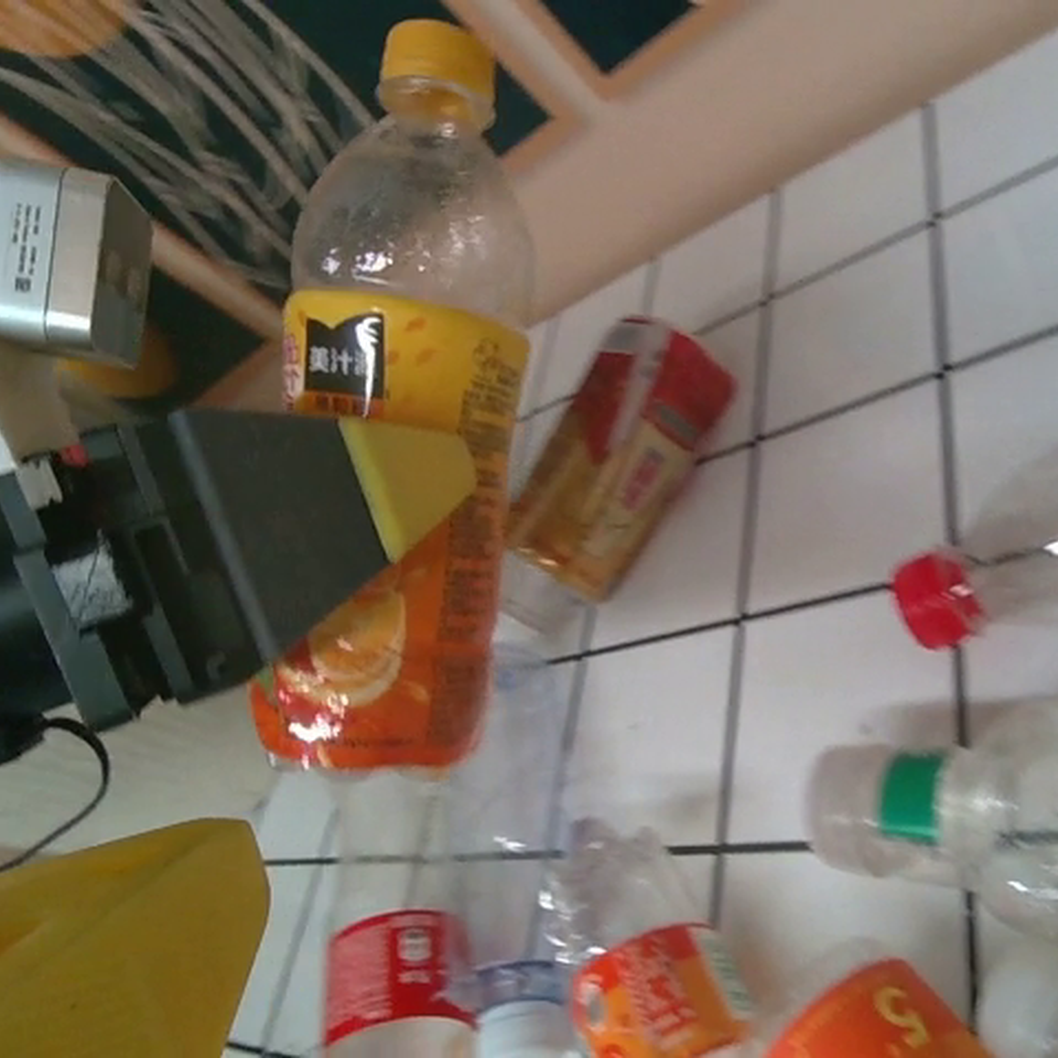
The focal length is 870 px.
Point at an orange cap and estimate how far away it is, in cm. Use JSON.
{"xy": [424, 45], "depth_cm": 23.2}
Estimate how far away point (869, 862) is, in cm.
26.3
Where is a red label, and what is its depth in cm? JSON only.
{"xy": [393, 964], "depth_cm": 35.5}
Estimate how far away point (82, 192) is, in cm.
20.4
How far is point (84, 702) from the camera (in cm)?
18.2
